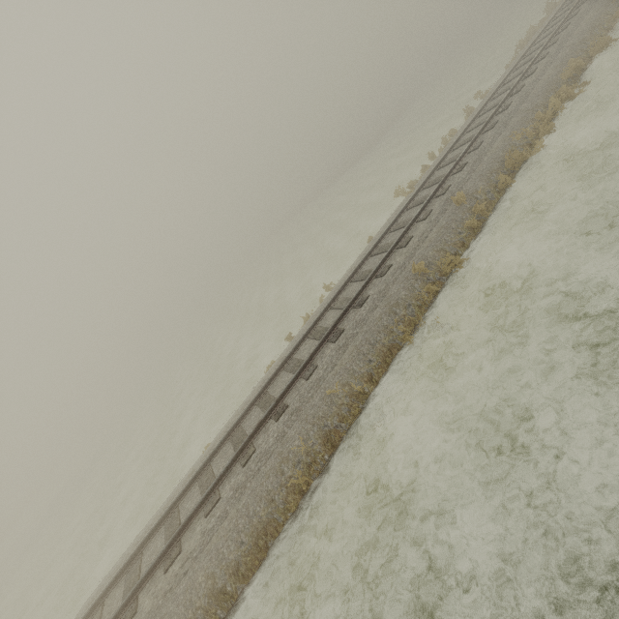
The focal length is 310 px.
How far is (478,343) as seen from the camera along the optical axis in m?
7.15

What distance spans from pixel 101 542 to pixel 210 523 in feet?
43.8

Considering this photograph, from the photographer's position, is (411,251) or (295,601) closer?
(295,601)

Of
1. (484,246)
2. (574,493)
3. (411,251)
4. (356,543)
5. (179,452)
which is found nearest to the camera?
(574,493)

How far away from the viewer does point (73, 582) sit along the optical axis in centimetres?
1468

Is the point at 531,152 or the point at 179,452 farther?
the point at 179,452

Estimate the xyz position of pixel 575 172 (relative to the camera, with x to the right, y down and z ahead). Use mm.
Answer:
(7479, -3842, 8688)

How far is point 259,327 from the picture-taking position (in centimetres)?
2320

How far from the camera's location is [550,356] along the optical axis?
5715 mm

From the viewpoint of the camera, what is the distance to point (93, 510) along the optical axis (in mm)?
20688

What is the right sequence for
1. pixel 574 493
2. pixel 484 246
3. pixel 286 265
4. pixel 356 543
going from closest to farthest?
pixel 574 493, pixel 356 543, pixel 484 246, pixel 286 265

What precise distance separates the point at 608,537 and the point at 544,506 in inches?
27.3

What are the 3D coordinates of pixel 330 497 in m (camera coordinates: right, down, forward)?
(0.47, 4.22, 6.94)

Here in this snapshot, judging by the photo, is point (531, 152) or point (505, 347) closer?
point (505, 347)

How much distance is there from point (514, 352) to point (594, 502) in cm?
287

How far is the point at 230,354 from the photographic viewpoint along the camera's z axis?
23.9 metres

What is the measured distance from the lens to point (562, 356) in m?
5.56

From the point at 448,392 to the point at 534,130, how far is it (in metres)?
10.5
